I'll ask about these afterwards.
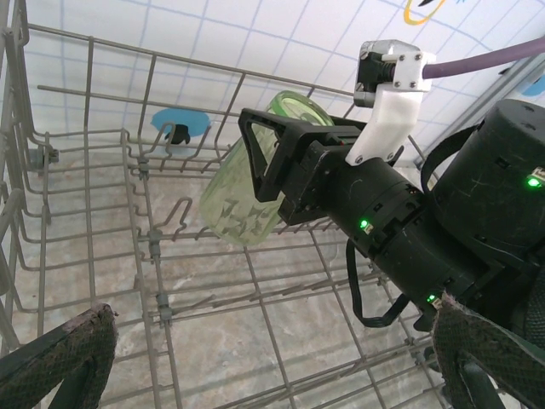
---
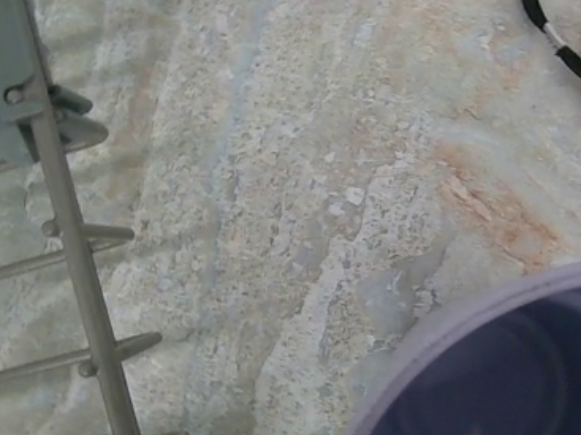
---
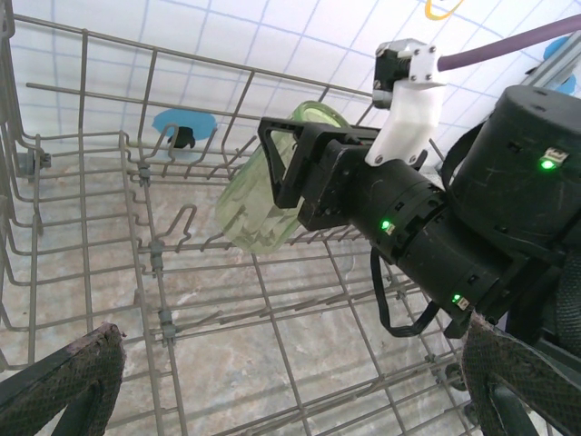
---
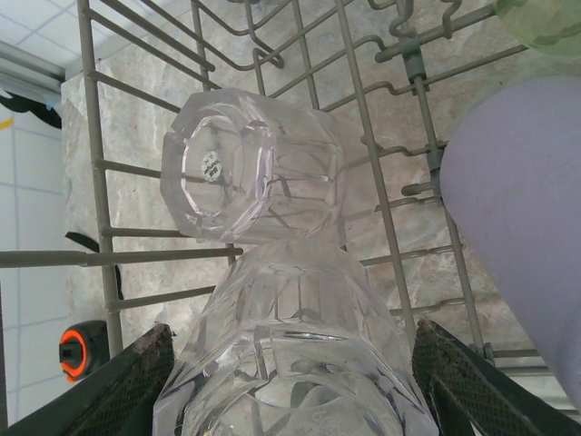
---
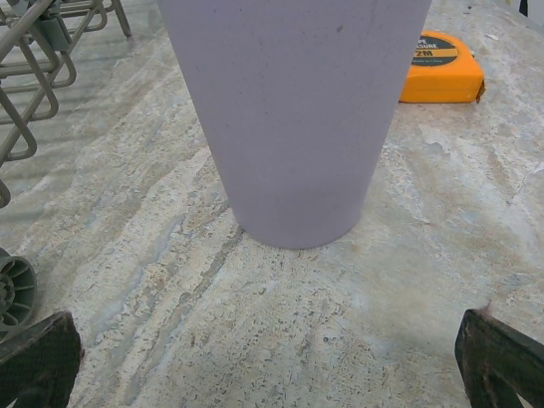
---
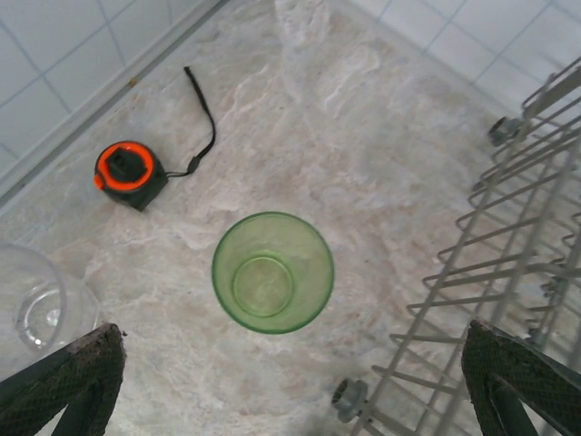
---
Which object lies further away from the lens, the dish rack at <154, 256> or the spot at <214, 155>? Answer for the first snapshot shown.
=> spot at <214, 155>
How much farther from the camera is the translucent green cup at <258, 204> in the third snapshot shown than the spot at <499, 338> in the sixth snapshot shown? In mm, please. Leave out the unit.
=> 233
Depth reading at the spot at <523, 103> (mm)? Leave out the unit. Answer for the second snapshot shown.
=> 199
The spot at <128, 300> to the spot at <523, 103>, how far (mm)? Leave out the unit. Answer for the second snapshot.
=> 147
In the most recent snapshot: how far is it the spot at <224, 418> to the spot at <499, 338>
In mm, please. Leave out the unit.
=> 269
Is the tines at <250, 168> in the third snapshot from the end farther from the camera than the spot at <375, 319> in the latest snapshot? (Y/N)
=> N
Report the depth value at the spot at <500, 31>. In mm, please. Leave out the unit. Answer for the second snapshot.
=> 202
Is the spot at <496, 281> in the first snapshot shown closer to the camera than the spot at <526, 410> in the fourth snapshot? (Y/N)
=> N
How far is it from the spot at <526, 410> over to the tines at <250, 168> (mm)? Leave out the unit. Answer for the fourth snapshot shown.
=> 114
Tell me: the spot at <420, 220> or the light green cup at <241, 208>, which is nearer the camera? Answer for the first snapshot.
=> spot at <420, 220>
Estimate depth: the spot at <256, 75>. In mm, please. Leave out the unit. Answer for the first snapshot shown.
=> 460
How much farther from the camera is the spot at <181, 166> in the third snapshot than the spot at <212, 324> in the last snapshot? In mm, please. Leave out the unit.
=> 186
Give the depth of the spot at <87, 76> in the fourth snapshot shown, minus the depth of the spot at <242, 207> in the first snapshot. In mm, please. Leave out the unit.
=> -170
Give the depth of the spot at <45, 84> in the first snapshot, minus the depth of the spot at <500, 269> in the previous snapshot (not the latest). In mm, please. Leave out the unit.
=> 239
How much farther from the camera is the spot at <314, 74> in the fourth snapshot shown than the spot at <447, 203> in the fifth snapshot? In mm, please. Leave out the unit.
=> 101
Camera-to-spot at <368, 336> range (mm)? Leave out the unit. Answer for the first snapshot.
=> 457
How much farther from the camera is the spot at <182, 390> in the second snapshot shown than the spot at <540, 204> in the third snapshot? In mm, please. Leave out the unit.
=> 61
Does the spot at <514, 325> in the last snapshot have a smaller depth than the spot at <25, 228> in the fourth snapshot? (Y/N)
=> Y
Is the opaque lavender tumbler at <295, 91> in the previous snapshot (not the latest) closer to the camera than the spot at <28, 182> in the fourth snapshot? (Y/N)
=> Y
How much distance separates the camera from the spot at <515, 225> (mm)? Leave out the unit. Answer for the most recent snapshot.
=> 367
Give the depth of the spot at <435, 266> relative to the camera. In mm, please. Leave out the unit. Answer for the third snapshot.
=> 195
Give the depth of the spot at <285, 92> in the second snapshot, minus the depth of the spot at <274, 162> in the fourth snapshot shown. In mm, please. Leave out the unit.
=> 69
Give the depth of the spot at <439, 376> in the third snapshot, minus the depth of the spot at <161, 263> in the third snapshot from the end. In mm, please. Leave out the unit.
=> 118
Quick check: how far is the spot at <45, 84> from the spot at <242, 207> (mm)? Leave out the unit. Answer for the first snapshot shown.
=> 294
